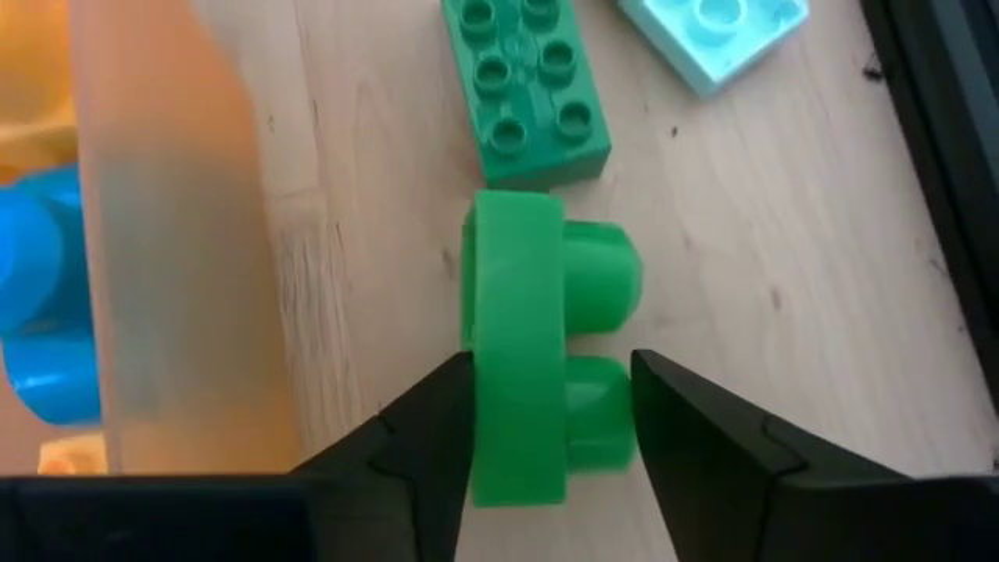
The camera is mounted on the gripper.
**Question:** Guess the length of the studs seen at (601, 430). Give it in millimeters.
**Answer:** Approx. 22 mm.

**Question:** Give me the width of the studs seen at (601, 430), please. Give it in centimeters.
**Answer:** Approx. 1.3 cm.

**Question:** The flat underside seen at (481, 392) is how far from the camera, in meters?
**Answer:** Approx. 0.094 m.

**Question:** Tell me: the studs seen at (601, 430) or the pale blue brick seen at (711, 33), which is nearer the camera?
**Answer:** The studs.

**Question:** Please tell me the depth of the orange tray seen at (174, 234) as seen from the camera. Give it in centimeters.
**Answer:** Approx. 8.8 cm.

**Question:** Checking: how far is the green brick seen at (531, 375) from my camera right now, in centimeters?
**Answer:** Approx. 9.6 cm.

